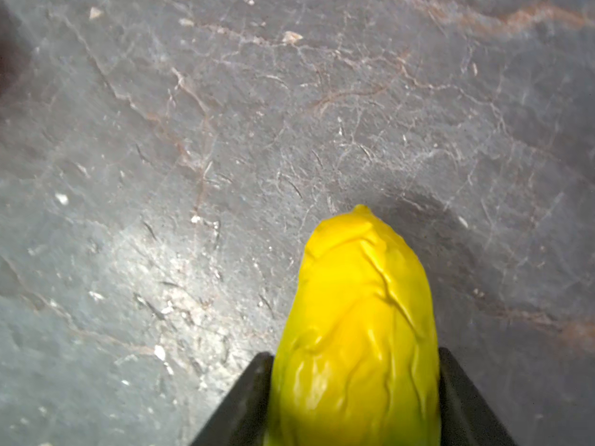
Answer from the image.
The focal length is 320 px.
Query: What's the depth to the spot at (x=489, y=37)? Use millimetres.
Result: Close to 109 mm.
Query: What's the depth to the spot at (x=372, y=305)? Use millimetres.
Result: Close to 75 mm.
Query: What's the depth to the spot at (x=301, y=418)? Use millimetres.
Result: Close to 73 mm.
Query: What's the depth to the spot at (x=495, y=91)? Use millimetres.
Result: Close to 108 mm.
